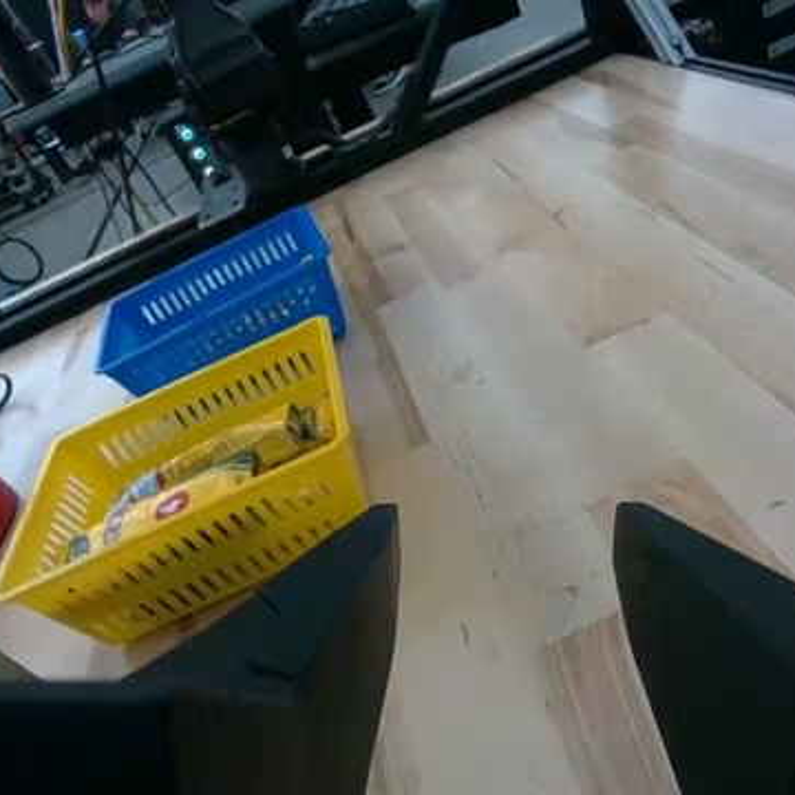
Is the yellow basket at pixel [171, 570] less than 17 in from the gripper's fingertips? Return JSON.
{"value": true}
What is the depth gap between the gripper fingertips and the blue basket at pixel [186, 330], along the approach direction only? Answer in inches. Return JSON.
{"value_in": 11.8}
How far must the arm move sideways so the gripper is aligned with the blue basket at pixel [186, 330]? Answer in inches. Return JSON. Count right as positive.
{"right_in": -6.3}
